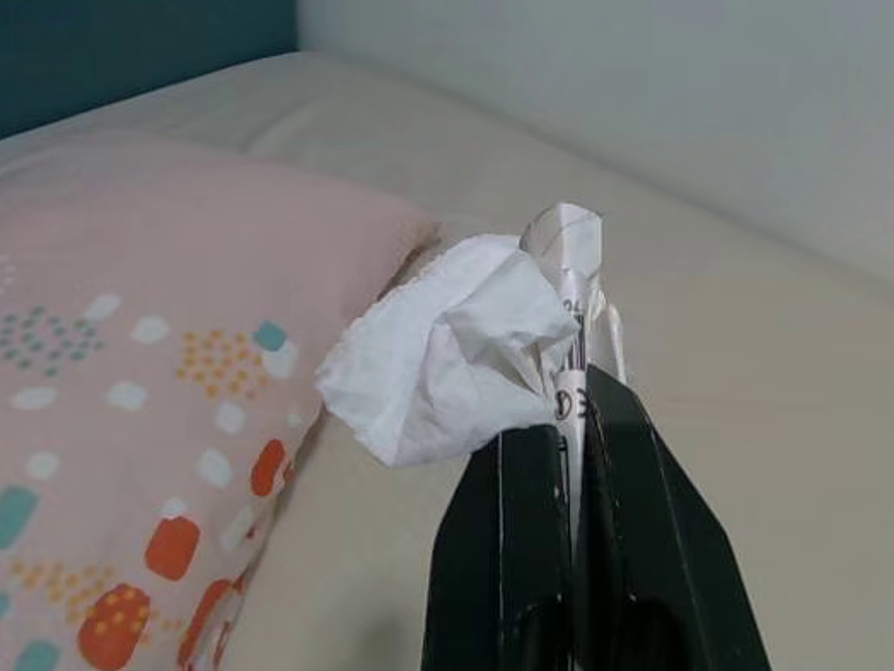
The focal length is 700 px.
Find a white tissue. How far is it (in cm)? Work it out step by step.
Pixel: (451, 364)
Edge pixels: (358, 439), (557, 294)
Size in pixels = √((557 − 358)² + (439 − 294)²) = 246 px
Actual size ≈ 3.3 cm
Distance from the camera = focal length × actual size / size in pixels = 700 × 3.3 / 246 = 9.4 cm
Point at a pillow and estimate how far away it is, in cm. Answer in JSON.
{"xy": [157, 291], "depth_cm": 44.7}
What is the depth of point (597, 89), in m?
0.884
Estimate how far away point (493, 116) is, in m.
0.977
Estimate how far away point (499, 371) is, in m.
0.093
